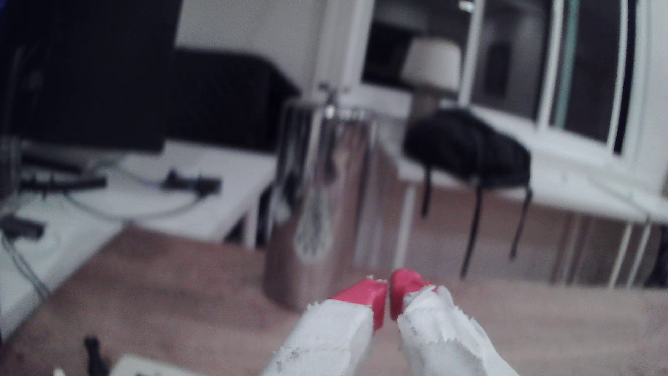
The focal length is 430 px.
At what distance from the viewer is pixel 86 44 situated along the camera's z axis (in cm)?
39.6

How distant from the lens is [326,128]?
0.298 metres

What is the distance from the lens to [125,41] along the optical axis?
1.352ft
